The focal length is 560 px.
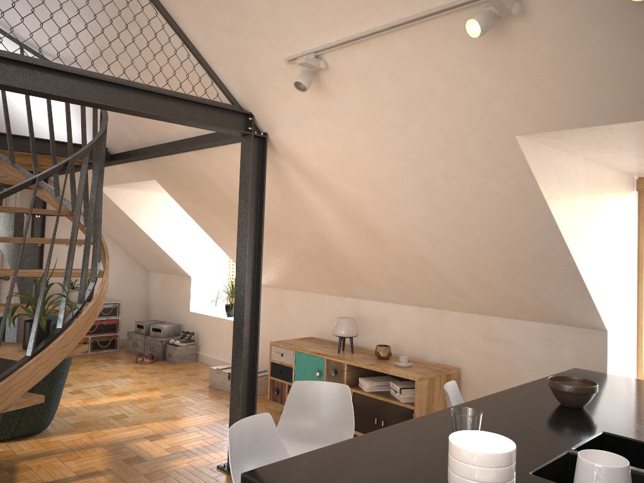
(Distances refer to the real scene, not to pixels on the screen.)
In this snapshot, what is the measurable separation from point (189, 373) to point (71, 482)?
3.02m

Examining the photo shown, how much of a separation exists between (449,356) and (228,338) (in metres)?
3.19

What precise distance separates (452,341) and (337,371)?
996 millimetres

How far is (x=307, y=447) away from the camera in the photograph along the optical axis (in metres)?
2.68

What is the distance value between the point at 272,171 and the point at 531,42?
238 cm

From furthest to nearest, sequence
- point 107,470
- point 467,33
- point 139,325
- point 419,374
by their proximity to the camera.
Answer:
1. point 139,325
2. point 419,374
3. point 107,470
4. point 467,33

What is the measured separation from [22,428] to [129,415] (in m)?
0.93

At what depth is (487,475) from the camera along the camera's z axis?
1463mm

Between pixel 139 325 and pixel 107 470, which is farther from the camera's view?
pixel 139 325

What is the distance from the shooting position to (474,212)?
11.5ft

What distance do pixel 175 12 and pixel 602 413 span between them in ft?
10.5

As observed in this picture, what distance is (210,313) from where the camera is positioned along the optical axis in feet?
24.4

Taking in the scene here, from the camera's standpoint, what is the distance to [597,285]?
3.64 metres

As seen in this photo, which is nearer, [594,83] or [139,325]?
[594,83]

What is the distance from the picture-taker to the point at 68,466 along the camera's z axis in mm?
3843

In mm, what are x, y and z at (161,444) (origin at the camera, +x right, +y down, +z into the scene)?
(-1248, 1759, 4328)

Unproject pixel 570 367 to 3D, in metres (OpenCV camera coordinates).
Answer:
(1.75, 1.05, 3.92)

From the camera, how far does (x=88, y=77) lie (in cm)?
314

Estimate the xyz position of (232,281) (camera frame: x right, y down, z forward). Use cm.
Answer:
(-126, 90, 784)

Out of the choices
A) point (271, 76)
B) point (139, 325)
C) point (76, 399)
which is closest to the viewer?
point (271, 76)

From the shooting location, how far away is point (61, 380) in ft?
14.9

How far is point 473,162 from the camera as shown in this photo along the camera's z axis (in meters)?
3.18

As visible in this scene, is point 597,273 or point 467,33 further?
point 597,273
